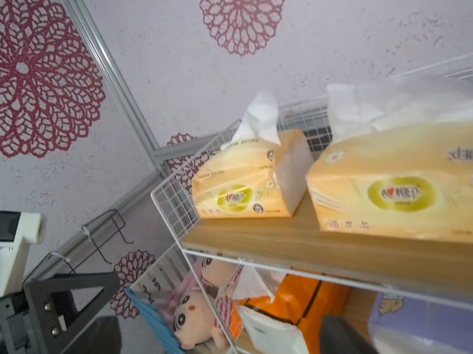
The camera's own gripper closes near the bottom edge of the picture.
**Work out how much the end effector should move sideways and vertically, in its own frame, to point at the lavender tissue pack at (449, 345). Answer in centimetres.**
The gripper should go 18.6 cm right and 13.0 cm down.

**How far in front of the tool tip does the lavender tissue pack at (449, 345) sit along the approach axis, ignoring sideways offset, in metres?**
Close to 0.085 m.

